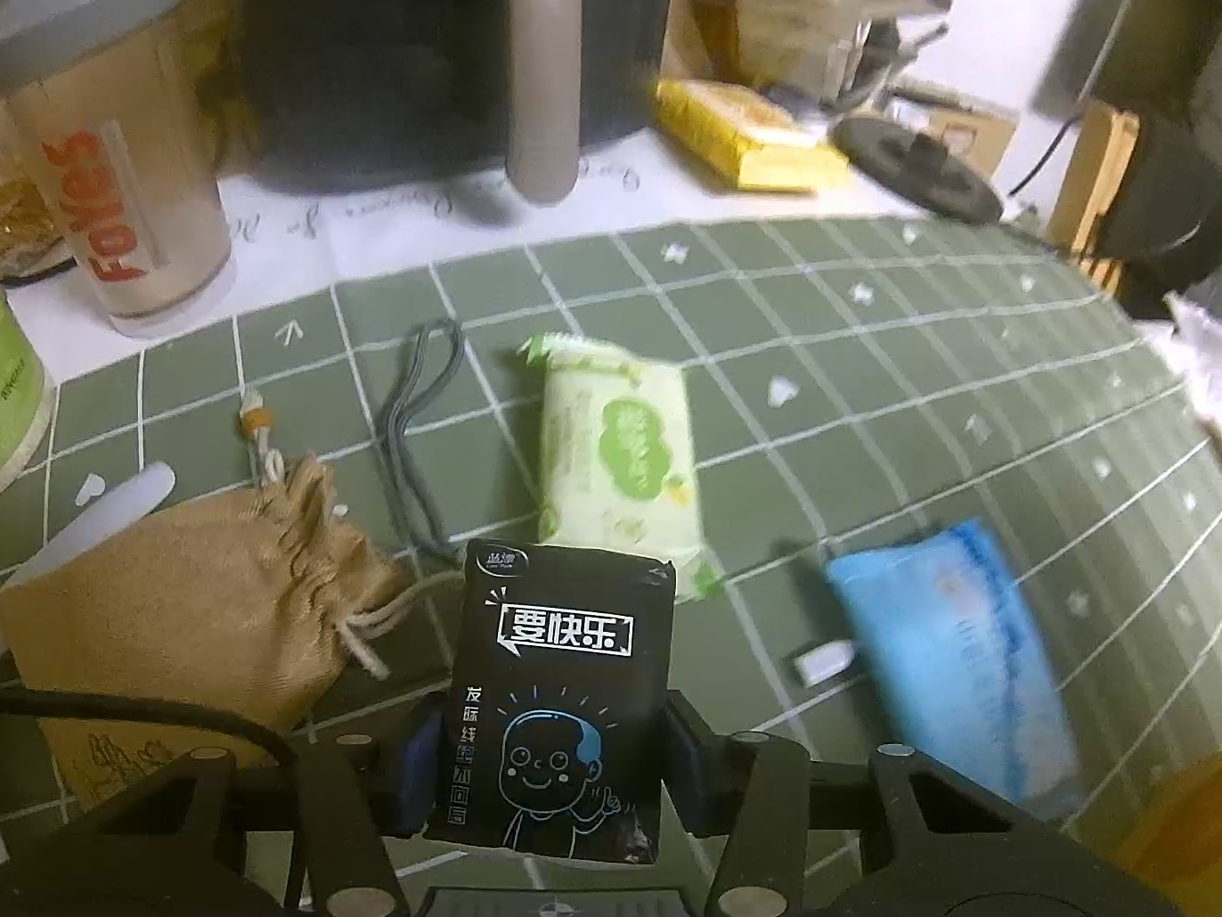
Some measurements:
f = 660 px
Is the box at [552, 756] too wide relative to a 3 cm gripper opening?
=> Yes.
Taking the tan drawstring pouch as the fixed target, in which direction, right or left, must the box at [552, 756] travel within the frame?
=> left
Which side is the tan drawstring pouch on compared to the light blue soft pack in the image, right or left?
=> left
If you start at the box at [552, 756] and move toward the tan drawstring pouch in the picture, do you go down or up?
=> up
